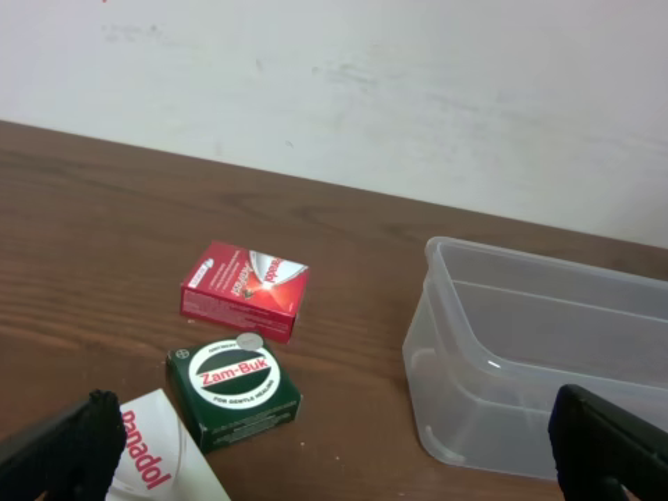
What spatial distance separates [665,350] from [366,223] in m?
0.313

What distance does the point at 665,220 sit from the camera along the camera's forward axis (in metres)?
0.684

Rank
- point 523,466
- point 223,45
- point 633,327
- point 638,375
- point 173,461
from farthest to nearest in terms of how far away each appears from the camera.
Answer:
point 223,45, point 638,375, point 633,327, point 523,466, point 173,461

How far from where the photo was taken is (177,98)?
55.5 cm

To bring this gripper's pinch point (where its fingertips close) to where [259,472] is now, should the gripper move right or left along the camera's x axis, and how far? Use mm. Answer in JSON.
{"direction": "left", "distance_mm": 40}

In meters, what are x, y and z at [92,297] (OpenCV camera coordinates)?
(-0.183, 0.035, 0.337)

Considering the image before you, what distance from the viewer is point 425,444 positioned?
0.294m

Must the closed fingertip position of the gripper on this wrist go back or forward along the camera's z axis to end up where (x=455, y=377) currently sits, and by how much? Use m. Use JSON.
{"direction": "forward", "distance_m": 0.166}

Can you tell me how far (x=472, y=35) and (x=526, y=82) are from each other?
0.312ft

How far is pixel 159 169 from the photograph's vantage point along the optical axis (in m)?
0.540

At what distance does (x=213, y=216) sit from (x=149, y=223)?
0.217 feet

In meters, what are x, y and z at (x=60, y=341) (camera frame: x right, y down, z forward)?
(-0.182, 0.061, 0.296)

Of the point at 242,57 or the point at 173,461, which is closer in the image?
the point at 173,461

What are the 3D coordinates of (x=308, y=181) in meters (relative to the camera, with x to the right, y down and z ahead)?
(-0.035, -0.093, 0.610)

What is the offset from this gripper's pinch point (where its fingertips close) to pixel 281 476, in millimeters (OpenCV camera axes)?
(-27, 95, 161)

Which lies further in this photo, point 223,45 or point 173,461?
point 223,45

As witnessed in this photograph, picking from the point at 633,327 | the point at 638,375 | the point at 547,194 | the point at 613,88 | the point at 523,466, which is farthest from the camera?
the point at 547,194

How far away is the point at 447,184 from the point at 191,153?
0.351m

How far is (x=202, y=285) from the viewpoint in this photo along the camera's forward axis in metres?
0.332

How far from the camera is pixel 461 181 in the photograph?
0.633 meters

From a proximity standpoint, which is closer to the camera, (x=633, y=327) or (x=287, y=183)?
(x=633, y=327)

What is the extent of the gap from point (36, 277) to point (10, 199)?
0.128m

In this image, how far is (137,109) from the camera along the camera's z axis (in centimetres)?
55.9

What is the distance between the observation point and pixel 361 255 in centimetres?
48.1

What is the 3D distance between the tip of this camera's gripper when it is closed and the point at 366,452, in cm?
21.0

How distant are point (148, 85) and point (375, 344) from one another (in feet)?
1.376

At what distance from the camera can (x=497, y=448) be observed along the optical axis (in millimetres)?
274
